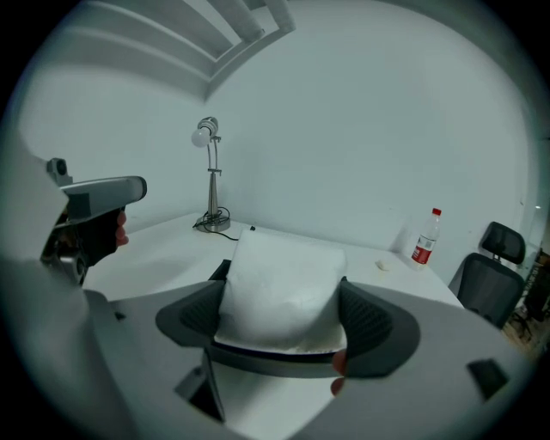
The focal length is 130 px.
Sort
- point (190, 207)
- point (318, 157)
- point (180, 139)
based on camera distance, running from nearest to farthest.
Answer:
point (318, 157)
point (180, 139)
point (190, 207)

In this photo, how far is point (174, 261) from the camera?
0.30 m

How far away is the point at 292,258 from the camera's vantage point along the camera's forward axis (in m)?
0.08

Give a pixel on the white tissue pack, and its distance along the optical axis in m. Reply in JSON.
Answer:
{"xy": [278, 276], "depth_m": 0.071}

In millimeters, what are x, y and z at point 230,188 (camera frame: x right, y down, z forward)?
(-246, -158, 656)

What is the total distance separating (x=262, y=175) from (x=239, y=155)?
167 millimetres

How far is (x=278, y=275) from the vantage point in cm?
7.1

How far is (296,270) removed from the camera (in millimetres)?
73

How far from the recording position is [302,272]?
72 mm

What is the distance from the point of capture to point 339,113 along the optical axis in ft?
1.33

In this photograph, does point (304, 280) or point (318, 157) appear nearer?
point (304, 280)

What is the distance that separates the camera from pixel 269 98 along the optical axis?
0.48m

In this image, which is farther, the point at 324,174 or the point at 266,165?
the point at 266,165

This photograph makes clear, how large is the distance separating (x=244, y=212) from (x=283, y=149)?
0.36 metres

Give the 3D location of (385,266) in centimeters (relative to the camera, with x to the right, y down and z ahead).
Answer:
(36.7, 16.5, 35.1)

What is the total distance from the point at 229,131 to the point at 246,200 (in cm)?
38.0

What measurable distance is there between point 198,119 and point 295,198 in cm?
75.4

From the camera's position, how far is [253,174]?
0.59 metres
